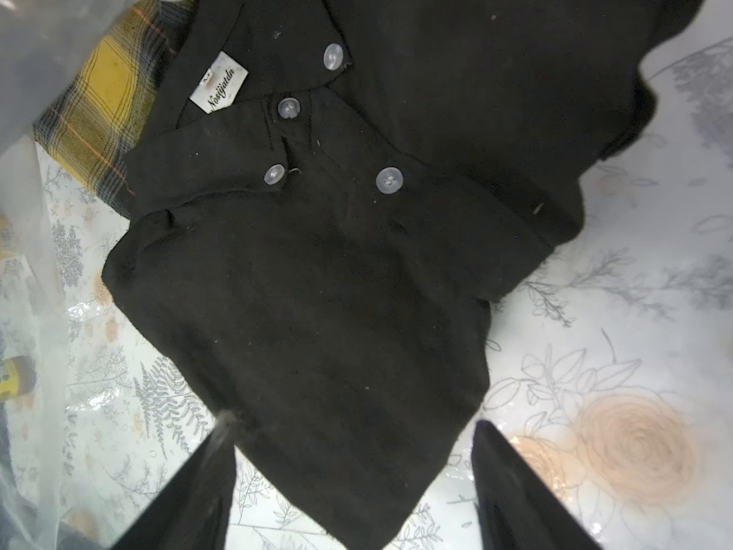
measured fingertip distance to the black shirt at (328, 268): 8.1 centimeters
